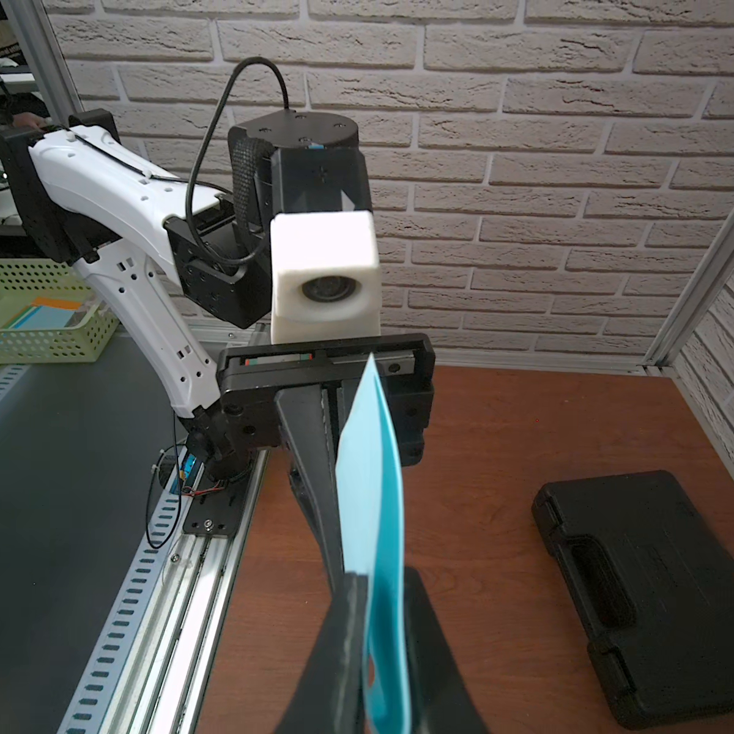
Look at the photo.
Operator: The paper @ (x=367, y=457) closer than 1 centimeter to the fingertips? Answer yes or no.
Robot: No.
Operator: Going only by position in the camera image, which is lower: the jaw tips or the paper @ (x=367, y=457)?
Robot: The jaw tips.
